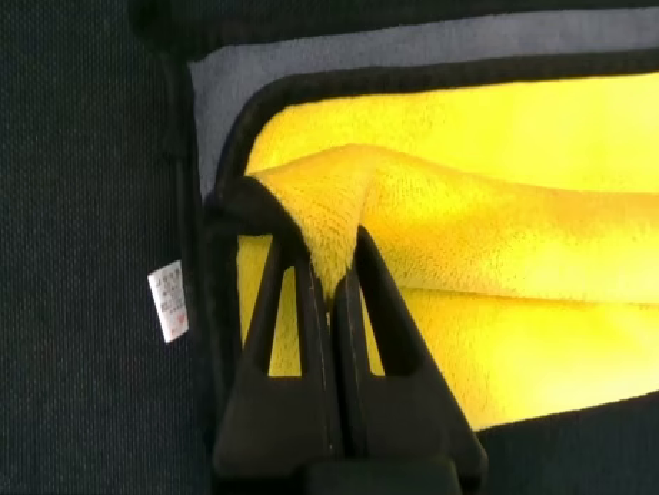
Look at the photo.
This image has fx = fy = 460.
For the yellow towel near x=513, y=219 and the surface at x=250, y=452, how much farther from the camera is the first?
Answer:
3 in.
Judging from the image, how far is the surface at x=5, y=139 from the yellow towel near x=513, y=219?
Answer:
7 in.
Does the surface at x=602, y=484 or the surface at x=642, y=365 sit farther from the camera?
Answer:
The surface at x=602, y=484.
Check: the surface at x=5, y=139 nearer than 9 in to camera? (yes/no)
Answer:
Yes.
